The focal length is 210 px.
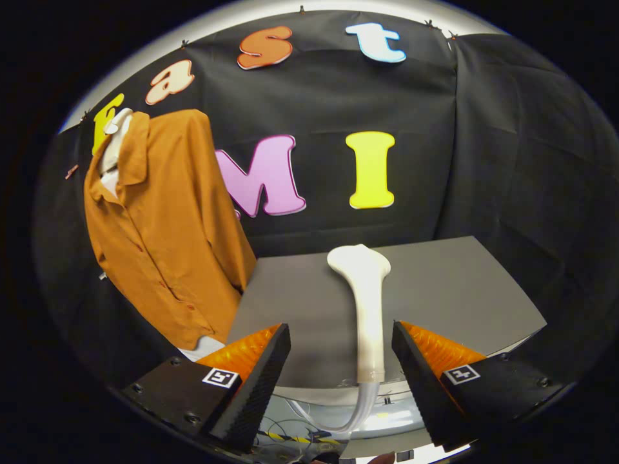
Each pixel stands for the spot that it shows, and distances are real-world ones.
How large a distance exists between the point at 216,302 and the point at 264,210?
471mm

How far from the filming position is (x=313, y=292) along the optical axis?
0.36 metres

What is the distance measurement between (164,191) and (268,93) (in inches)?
19.78

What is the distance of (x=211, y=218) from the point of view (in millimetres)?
299

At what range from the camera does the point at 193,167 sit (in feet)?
0.88

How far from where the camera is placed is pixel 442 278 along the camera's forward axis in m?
0.32

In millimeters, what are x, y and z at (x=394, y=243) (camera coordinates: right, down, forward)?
(363, 54, 856)

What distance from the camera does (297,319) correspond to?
30.9 cm

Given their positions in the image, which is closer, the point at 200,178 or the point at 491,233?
the point at 200,178

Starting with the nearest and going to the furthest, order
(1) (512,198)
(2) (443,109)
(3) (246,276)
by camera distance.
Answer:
1. (3) (246,276)
2. (1) (512,198)
3. (2) (443,109)

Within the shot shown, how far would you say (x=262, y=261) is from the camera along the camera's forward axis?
0.46 m

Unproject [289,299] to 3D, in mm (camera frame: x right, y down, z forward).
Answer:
(-38, 134, 352)

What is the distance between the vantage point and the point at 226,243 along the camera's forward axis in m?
0.34

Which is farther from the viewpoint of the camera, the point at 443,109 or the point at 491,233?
the point at 491,233

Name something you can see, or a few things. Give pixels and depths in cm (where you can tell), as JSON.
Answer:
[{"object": "white mannequin torso", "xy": [116, 145]}, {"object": "pale floor", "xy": [374, 423]}, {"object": "orange-brown button shirt", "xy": [166, 226], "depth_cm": 29.6}, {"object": "white garment steamer", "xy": [366, 303], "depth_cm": 26.8}, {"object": "grey table", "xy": [452, 290], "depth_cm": 28.9}]

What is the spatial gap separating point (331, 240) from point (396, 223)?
27.4cm

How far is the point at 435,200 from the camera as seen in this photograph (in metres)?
0.74

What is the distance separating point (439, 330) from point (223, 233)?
1.243 feet
